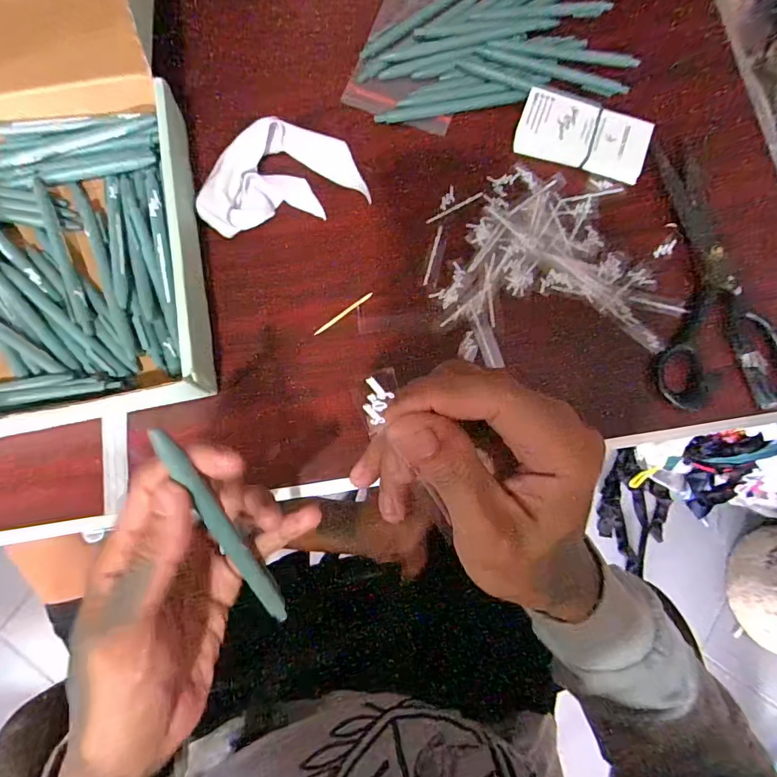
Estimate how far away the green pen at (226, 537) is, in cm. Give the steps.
Opposite edges: (153, 428), (286, 620)
Physical size across the line of sight: about 11.5 cm
Apparent size = sqrt((286 - 153)^2 + (620 - 428)^2) = 234 px
Focal length: about 470 px
Distance = focal length * physical size / apparent size = 470 * 11.5 / 234 = 23.1 cm
